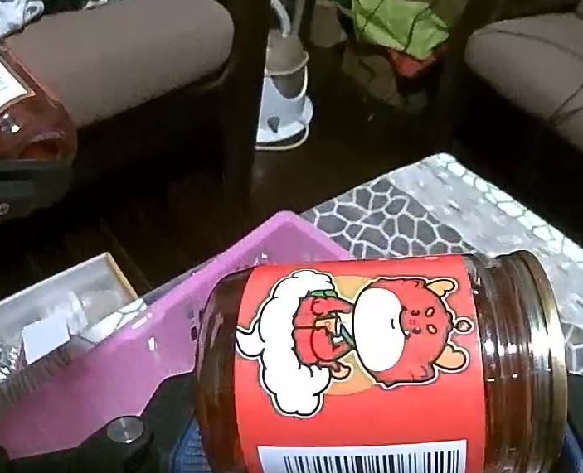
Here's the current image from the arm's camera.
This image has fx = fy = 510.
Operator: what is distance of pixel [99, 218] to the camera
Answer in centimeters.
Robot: 109.0 cm
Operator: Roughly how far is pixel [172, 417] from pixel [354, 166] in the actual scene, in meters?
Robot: 1.248 m
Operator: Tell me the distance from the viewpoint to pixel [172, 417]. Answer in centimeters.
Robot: 9.4 cm
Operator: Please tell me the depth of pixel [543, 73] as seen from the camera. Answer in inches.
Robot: 36.9 in
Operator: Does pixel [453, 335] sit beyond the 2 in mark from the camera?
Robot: yep
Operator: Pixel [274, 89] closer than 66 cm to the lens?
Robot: nope
